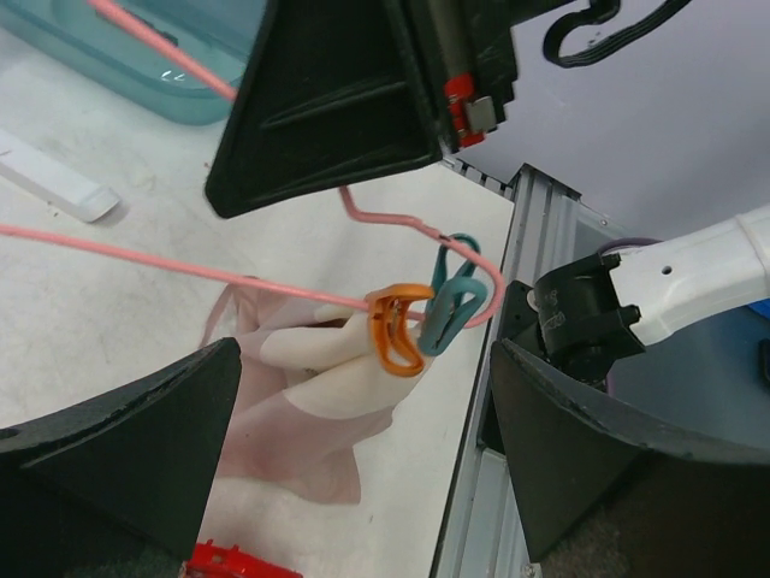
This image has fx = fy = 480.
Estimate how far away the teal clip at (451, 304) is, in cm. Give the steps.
Physical span ≈ 1.8 cm
Endpoints: (430, 299), (475, 310)
Span in pixels = √((475 - 430)² + (310 - 299)²) = 46 px
Depth = focal length × physical span / span in pixels = 480 × 1.8 / 46 = 18.8 cm
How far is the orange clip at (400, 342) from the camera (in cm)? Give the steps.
Physical span ≈ 3.4 cm
Endpoints: (400, 284), (400, 376)
Span in pixels = 376 - 284 = 92 px
Depth = focal length × physical span / span in pixels = 480 × 3.4 / 92 = 17.7 cm
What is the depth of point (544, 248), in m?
0.587
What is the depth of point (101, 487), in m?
0.076
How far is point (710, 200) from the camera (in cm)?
60.6
